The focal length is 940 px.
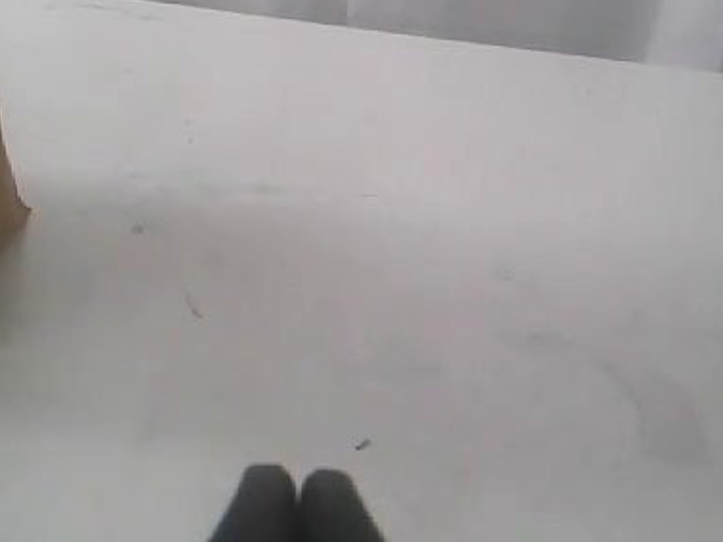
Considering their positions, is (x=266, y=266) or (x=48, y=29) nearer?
(x=266, y=266)

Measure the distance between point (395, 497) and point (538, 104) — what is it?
1.171 ft

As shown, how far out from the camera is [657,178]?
0.541 metres

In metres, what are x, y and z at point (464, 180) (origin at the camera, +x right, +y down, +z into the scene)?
(0.056, -0.049, 0.519)

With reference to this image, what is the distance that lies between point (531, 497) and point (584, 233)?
18.8 cm

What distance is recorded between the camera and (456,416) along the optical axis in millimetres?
361

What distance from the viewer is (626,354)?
40.5cm

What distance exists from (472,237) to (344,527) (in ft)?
1.236

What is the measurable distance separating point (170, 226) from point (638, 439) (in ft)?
0.761

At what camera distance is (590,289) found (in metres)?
0.442

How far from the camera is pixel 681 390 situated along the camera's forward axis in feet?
1.276

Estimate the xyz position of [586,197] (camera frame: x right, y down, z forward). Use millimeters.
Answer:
(120, -39, 517)

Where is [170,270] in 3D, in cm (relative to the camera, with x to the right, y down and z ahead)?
(-8.6, 0.0, 42.1)

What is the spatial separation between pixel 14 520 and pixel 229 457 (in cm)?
7.5

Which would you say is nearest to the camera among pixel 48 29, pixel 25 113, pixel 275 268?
pixel 275 268

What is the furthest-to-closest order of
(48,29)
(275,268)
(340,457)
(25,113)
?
1. (48,29)
2. (25,113)
3. (275,268)
4. (340,457)

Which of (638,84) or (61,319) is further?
(638,84)

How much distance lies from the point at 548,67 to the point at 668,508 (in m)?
0.398

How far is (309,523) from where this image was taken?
0.100 m

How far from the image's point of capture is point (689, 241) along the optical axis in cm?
48.7

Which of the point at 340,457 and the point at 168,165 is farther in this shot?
the point at 168,165

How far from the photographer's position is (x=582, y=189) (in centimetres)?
52.2

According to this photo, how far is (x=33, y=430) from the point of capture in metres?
0.331
